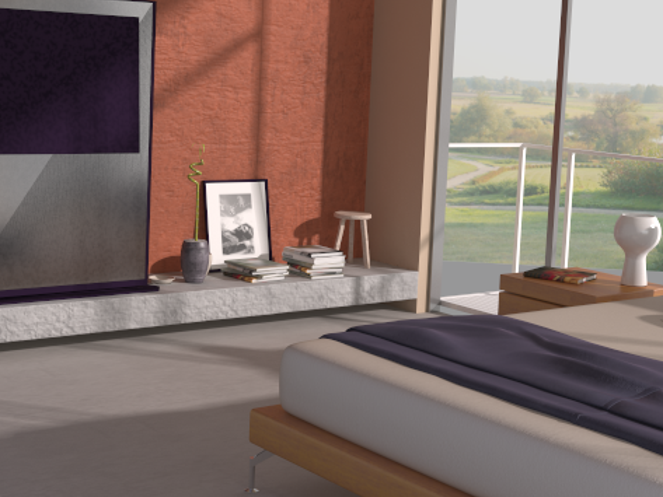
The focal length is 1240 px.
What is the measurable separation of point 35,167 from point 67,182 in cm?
19

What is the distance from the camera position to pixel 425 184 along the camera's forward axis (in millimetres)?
7822

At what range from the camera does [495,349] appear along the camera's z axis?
4.36m

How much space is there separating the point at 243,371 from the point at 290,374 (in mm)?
1917

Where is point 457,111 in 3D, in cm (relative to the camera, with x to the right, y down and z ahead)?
(251, -273, 2452)

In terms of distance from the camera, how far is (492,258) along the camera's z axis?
24.9 m

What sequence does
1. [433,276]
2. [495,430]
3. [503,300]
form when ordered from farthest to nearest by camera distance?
[433,276]
[503,300]
[495,430]

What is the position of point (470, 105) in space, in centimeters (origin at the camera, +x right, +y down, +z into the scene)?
(275, -283, 2448)

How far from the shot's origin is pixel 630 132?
24406 mm

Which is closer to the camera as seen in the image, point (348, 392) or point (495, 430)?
point (495, 430)

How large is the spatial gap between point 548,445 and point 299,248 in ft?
14.1

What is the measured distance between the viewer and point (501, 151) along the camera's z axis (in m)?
24.6

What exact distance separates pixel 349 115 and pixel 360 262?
3.17 feet

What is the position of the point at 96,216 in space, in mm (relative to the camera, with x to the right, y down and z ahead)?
(-1245, -172, 6620)

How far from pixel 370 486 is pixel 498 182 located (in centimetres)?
2103

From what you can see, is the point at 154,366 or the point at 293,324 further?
the point at 293,324

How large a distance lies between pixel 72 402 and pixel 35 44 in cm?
190

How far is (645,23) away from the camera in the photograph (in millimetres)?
24067

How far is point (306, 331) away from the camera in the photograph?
7.29 meters

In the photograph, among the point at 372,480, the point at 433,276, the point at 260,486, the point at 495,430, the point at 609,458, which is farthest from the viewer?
the point at 433,276

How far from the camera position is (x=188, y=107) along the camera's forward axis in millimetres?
7384

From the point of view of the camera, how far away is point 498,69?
2435cm

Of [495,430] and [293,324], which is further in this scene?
[293,324]
